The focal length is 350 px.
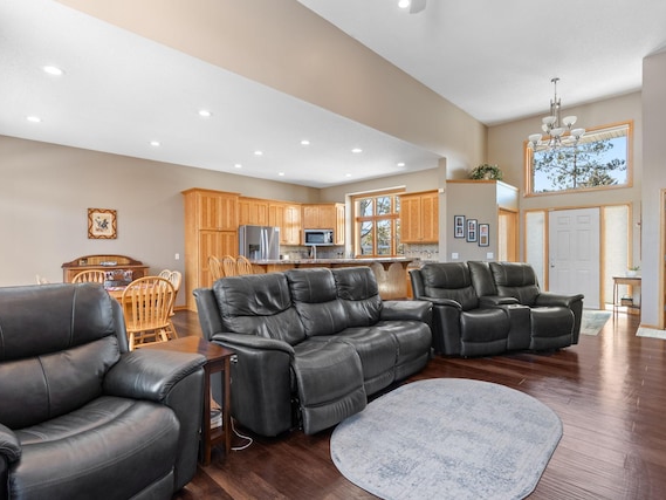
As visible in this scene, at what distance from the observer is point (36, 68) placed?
3.58m

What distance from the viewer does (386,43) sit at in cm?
494

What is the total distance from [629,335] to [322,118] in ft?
16.9

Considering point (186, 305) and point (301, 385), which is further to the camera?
point (186, 305)

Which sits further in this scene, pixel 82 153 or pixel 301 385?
pixel 82 153

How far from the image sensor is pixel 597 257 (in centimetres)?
691

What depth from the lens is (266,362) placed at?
84.8 inches

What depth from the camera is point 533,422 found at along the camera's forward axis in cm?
238

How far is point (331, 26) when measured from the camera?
180 inches

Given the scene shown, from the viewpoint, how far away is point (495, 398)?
276cm

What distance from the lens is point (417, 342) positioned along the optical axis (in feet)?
10.6

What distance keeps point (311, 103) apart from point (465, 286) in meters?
2.98

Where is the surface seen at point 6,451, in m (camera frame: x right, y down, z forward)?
(-1.04, 0.64, 1.16)

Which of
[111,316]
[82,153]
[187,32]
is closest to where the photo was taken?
[111,316]

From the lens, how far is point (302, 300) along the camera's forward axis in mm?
3137

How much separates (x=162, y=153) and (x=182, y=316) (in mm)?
3067

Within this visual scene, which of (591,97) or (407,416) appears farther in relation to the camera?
(591,97)

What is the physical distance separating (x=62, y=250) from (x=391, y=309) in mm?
5856

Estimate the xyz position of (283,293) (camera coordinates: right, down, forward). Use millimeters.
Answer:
(-415, 369, 3023)

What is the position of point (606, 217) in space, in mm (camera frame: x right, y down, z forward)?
(5414, -646, 6851)

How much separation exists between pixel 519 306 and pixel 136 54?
4.76 metres

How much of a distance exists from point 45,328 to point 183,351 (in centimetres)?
67

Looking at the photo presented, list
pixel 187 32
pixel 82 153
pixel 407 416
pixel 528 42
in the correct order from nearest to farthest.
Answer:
pixel 407 416 < pixel 187 32 < pixel 528 42 < pixel 82 153
